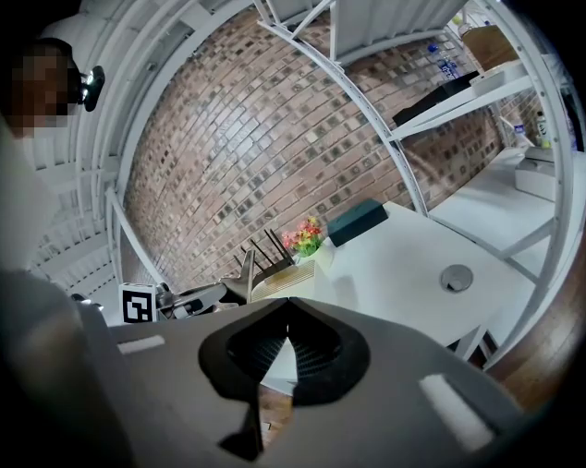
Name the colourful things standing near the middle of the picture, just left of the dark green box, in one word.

Flowers

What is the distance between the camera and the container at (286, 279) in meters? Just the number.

0.338

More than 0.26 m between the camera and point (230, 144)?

yes

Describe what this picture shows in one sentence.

A fisheye view from a gripper shows a white table with colourful flowers and a dark green box on it, in front of a brick-patterned wall with white metal framing and shelves, while a person with a blurred face is partly visible at the upper left.

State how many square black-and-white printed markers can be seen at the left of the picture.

There is one black-and-white marker.

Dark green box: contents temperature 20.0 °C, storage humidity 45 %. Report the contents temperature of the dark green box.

20.0 °C

